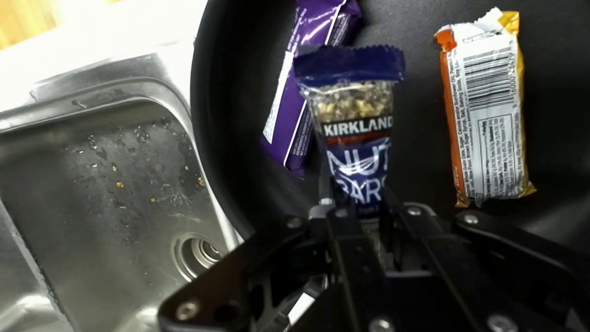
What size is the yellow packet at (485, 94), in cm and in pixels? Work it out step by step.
Actual size ≈ 10.5 cm
Edges: (476, 21), (499, 198)
Size in pixels = √((499 - 476)² + (198 - 21)²) = 178 px
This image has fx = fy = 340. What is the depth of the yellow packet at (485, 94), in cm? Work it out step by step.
Depth = focal length · actual size / size in pixels = 340 · 10.5 / 178 = 20.1 cm
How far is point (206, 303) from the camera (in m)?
0.09
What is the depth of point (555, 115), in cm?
20.5
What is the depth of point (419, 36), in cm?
21.8
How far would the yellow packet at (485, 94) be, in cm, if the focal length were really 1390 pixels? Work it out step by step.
Depth = focal length · actual size / size in pixels = 1390 · 10.5 / 178 = 82.0 cm
